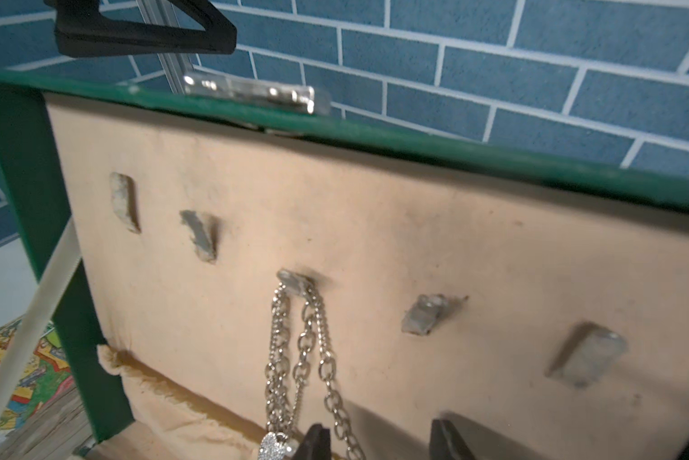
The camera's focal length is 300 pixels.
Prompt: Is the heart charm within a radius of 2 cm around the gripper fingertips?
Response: no

